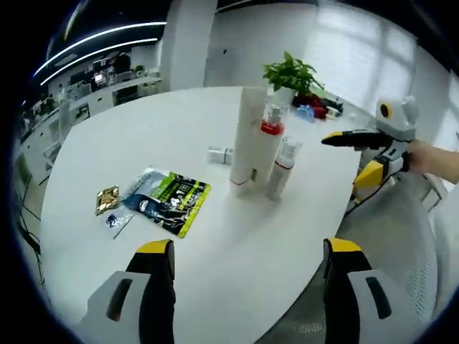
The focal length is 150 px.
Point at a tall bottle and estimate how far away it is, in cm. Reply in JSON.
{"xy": [284, 163], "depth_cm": 22.9}
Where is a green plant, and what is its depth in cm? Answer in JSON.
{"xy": [292, 74], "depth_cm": 79.5}
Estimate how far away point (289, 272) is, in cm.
18.4
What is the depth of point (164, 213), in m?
0.220
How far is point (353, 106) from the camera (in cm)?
153.4
